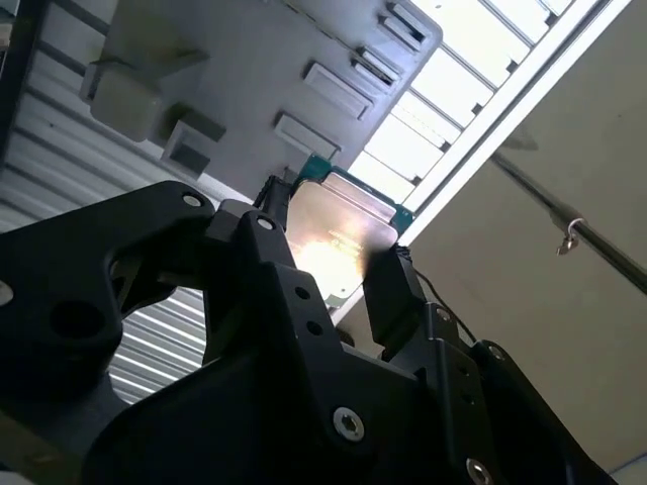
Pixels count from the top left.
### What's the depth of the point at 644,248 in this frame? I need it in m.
It's roughly 1.38 m from the lens.

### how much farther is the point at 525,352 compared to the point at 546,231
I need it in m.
Roughly 0.28 m farther from the camera.

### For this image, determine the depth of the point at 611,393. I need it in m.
That's 1.75 m.

